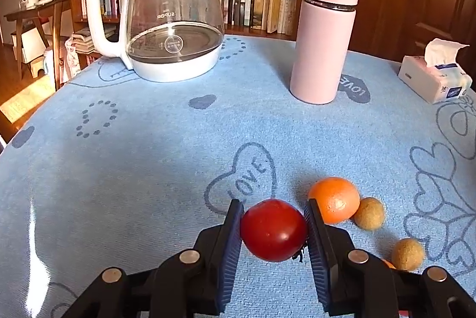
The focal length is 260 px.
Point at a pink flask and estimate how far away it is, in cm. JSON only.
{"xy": [326, 37], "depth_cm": 27.7}
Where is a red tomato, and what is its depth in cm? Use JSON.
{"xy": [273, 229], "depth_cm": 10.4}
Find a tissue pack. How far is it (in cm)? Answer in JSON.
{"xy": [437, 75], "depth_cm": 36.1}
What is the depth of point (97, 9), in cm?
26.8
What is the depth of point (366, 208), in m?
0.195
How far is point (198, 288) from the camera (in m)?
0.066
